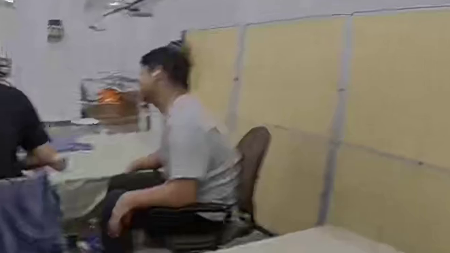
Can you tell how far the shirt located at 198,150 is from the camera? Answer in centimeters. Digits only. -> 146.1
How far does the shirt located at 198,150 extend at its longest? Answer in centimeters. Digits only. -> 44.8
